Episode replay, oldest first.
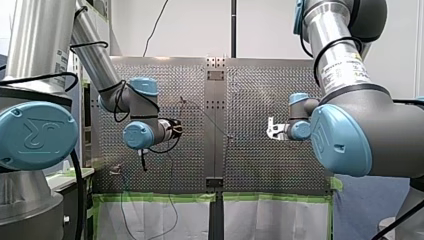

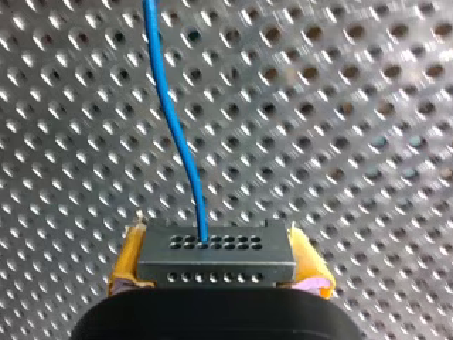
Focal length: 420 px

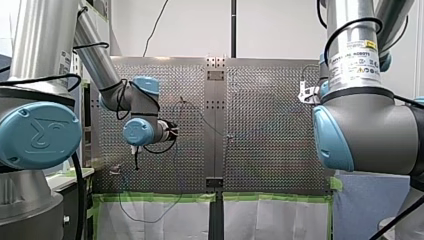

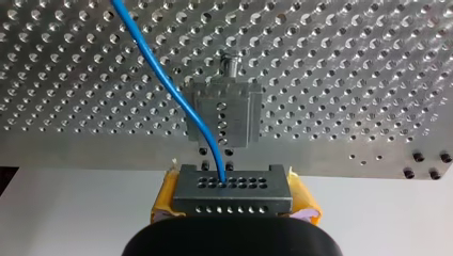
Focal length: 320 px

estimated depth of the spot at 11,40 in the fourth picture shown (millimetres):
285
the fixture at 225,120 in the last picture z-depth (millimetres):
196
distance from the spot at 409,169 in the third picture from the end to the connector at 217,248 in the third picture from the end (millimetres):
167
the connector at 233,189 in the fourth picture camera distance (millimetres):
112
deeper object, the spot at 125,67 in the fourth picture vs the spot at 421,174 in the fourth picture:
spot at 421,174 in the fourth picture
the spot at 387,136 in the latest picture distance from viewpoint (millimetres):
344
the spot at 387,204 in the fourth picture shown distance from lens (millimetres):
876
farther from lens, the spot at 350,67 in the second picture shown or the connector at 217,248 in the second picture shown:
spot at 350,67 in the second picture shown
